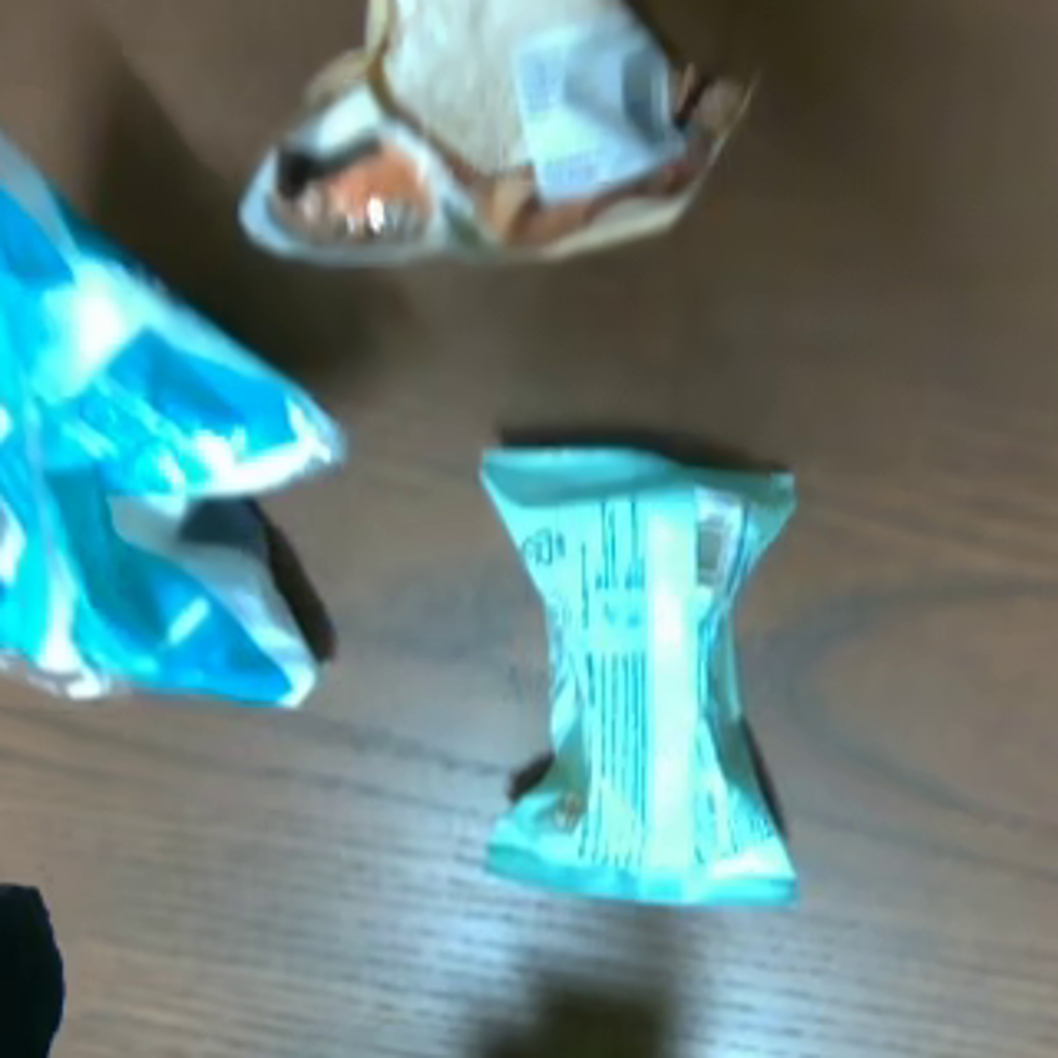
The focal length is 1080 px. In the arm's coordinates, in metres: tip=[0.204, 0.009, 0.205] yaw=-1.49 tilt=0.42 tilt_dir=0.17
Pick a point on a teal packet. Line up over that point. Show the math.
Teal packet: pixel (639, 672)
Where the gripper would land: (585, 678)
Offset right in the image ~ 0.014 m
Offset up in the image ~ 0.001 m
Image right, in the arm's axes = (cos(yaw), sin(yaw)) = (cos(-1.49), sin(-1.49)) = (0.081, -0.997)
Image up, in the arm's axes = (-sin(yaw), cos(yaw)) = (0.997, 0.081)
Move = offset right * image right + offset up * image up = 0.014 * (0.081, -0.997) + 0.001 * (0.997, 0.081) = (0.002, -0.014) m
Target = tip + move = (0.204, 0.009) + (0.002, -0.014) = (0.206, -0.005) m
Distance to move = sqrt(0.002**2 + (-0.014)**2) = 0.014 m
Lined up before moving (within 0.02 m)? 0.014 < 0.02, so yes
